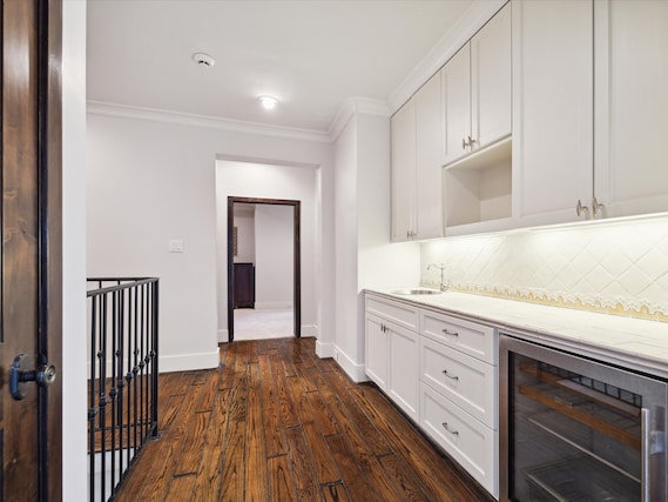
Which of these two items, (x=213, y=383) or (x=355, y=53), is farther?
(x=213, y=383)

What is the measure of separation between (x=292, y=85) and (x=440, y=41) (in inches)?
48.0

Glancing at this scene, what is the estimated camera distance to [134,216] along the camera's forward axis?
331 cm

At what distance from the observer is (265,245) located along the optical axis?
752 cm

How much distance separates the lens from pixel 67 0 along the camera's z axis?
0.96 meters

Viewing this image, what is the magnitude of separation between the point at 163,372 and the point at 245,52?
2.94 metres

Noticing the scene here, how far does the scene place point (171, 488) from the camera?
1662 mm

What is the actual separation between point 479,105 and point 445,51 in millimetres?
575

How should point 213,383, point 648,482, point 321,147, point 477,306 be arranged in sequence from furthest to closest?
point 321,147 → point 213,383 → point 477,306 → point 648,482

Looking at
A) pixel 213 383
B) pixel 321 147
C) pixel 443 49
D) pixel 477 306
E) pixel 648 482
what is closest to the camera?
pixel 648 482

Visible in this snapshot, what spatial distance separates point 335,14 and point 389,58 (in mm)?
586

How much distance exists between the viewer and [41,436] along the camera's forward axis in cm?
80

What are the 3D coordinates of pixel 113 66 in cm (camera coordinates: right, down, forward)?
(-165, -139, 257)

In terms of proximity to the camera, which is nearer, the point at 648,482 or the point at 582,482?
the point at 648,482

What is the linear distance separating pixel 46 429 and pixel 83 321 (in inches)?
12.9

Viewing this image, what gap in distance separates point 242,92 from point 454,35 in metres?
1.78

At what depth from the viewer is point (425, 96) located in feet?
8.17

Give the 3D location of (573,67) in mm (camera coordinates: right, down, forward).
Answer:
(1011, -771, 1349)

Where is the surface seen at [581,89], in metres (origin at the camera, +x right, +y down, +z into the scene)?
(1.02, -0.66, 1.31)

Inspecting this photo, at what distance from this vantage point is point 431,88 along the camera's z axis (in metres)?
2.41

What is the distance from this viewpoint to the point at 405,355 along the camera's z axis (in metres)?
2.24

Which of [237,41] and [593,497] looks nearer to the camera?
[593,497]

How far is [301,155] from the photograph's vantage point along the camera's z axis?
3760 mm
